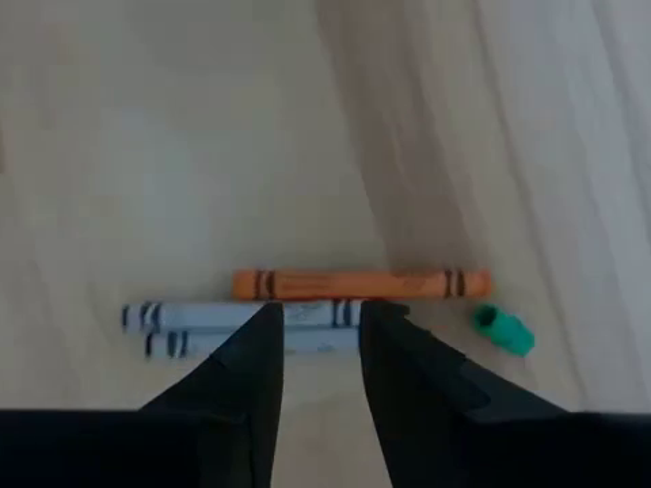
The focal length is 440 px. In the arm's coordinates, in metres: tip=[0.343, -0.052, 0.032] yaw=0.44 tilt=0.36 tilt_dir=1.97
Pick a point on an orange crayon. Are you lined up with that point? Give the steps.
Orange crayon: at (284, 285)
Where the gripper would land: (310, 303)
Error right in the picture: about -0.009 m
Error up in the picture: about 0.005 m
Picture right, in the arm's axes = (cos(yaw), sin(yaw)) = (cos(0.44), sin(0.44)) = (0.905, 0.426)
Picture up, in the arm's axes = (-sin(yaw), cos(yaw)) = (-0.426, 0.905)
Move = error right * picture right + error up * picture up = -0.009 * (0.905, 0.426) + 0.005 * (-0.426, 0.905) = (-0.010, 0.001) m
Goal = tip + move = (0.343, -0.052) + (-0.010, 0.001) = (0.333, -0.051) m
Length of the move = sqrt((-0.010)^2 + 0.001^2) = 0.010 m
Lined up (within 0.02 m)? 0.010 < 0.02, so yes
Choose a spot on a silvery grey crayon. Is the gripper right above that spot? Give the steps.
Silvery grey crayon: at (332, 313)
Where the gripper would land: (310, 303)
Error right in the picture: about 0.007 m
Error up in the picture: about -0.003 m
Picture right, in the arm's axes = (cos(yaw), sin(yaw)) = (cos(0.44), sin(0.44)) = (0.905, 0.426)
Picture up, in the arm's axes = (-sin(yaw), cos(yaw)) = (-0.426, 0.905)
Move = error right * picture right + error up * picture up = 0.007 * (0.905, 0.426) + (-0.003) * (-0.426, 0.905) = (0.008, 0.000) m
Goal = tip + move = (0.343, -0.052) + (0.008, 0.000) = (0.351, -0.052) m
Length of the move = sqrt(0.008^2 + 0.000^2) = 0.008 m
Lined up (within 0.02 m)? 0.008 < 0.02, so yes
